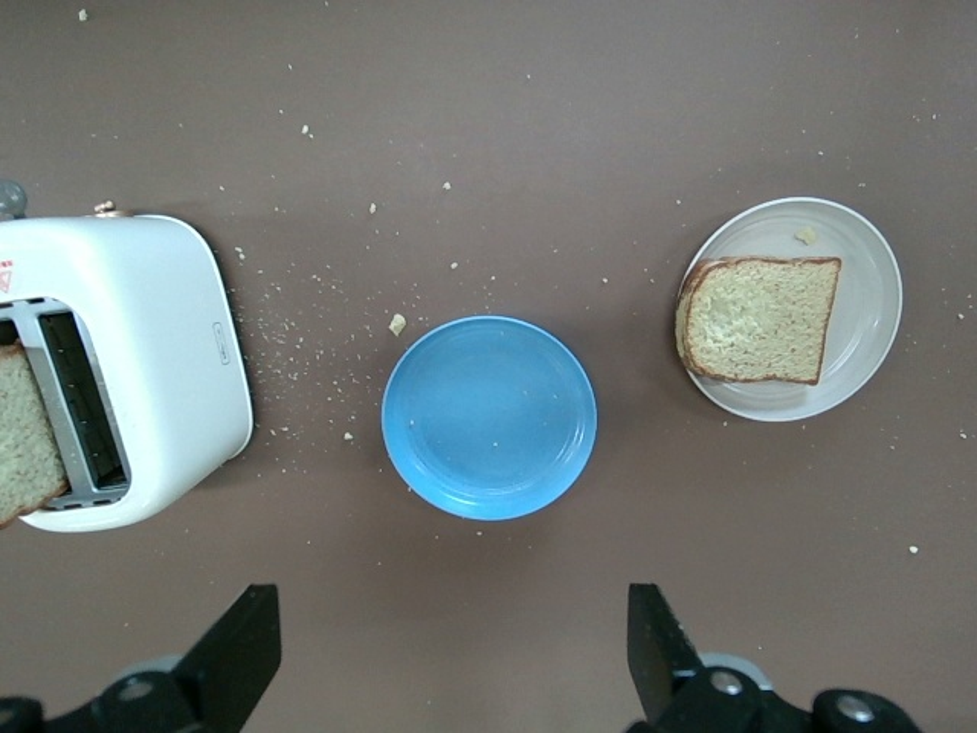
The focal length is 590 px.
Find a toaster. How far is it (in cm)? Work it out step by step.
Position in the image: (113, 301)
Opposite edges: (106, 215), (143, 518)
Apparent size = √((143 - 106)² + (518 - 215)²) = 305 px
Actual size ≈ 22.2 cm
Depth = focal length · actual size / apparent size = 590 · 22.2 / 305 = 42.9 cm
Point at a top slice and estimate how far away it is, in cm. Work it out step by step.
Position in the image: (751, 319)
Opposite edges: (755, 380), (759, 256)
Apparent size = √((759 - 755)² + (380 - 256)²) = 124 px
Actual size ≈ 10.6 cm
Depth = focal length · actual size / apparent size = 590 · 10.6 / 124 = 50.4 cm
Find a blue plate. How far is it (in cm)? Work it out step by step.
Position in the image: (490, 411)
Opposite edges: (382, 418), (596, 418)
Apparent size = 596 - 382 = 214 px
Actual size ≈ 19.7 cm
Depth = focal length · actual size / apparent size = 590 · 19.7 / 214 = 54.3 cm
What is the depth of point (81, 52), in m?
0.496
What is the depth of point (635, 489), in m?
0.582
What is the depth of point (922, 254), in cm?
52.1
